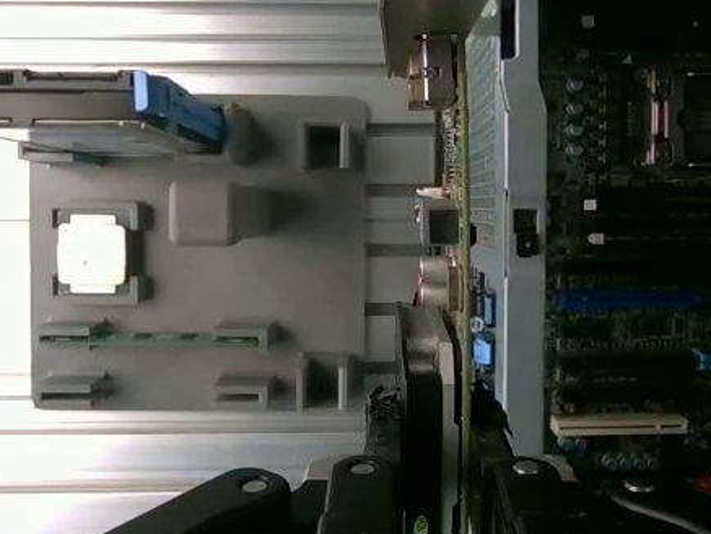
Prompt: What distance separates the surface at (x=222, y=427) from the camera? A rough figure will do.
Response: 44 centimeters

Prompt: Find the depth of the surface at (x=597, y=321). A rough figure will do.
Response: 41 centimeters

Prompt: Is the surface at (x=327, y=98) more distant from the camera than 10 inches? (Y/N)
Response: Y

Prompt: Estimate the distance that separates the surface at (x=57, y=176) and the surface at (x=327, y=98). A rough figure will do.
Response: 18 centimeters

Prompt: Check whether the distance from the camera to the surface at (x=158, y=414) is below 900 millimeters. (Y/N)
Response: Y

